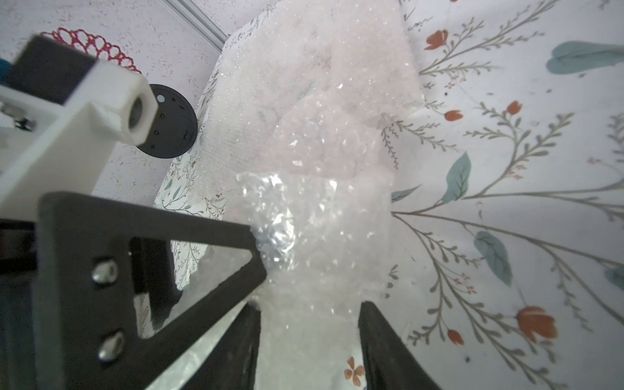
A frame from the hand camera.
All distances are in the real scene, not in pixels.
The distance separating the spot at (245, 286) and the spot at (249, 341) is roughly 1.9 centimeters.
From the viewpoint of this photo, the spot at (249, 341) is 8.0 centimeters away.
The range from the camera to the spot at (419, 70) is 16.3 centimeters.
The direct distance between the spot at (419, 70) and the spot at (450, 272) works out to 13.4 centimeters.
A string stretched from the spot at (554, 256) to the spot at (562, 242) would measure 0.6 centimeters.
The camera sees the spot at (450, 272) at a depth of 11.2 centimeters.
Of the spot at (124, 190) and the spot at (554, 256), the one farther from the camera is the spot at (124, 190).
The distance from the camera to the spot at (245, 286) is 9.2 centimeters.
